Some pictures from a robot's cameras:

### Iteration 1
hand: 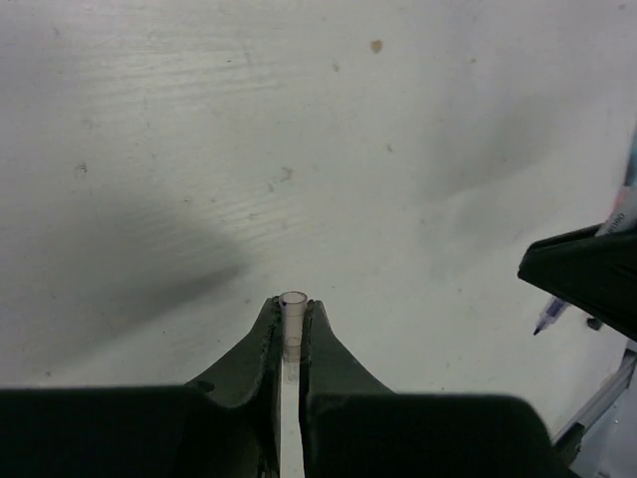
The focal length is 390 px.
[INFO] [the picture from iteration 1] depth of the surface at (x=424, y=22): 7 inches.

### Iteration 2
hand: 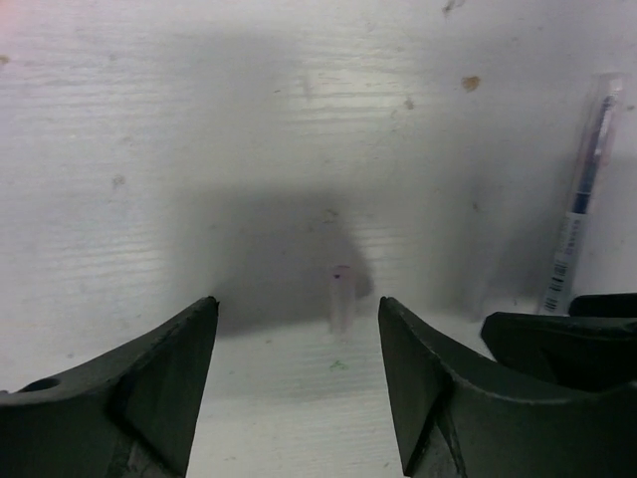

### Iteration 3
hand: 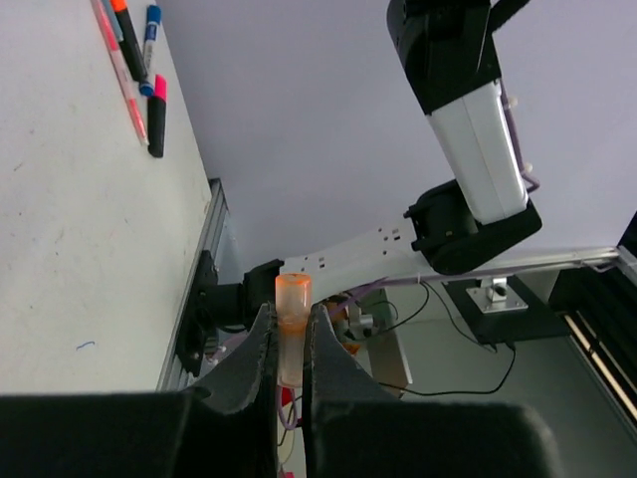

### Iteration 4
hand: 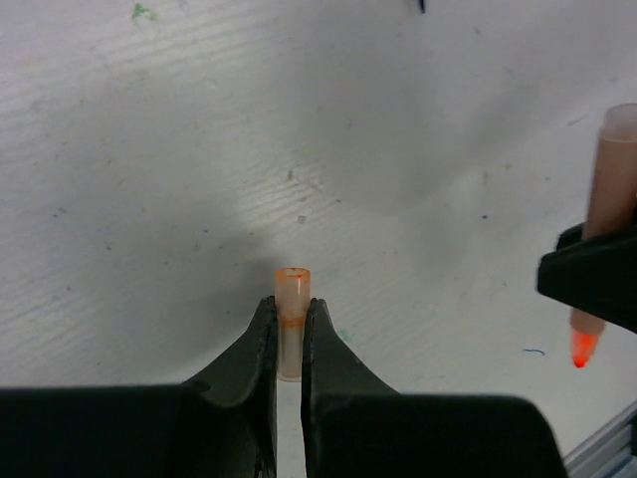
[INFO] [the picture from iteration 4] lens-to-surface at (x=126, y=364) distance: 6 inches.
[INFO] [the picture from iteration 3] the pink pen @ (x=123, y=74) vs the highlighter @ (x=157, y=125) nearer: The pink pen.
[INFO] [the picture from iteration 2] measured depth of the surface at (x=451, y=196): 6 inches.
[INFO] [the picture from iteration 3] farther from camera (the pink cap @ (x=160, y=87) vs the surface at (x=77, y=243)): The pink cap @ (x=160, y=87).
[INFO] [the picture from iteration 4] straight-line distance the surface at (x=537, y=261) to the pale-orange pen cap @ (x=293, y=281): 7 inches.
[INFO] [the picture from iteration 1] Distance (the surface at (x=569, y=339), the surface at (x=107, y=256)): 19 inches.
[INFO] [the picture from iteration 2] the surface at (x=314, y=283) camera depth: 6 inches.
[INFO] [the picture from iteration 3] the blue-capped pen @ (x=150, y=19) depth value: 20 inches.
